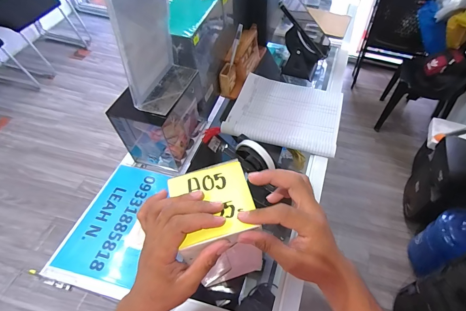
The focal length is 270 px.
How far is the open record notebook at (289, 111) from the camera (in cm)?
64.3
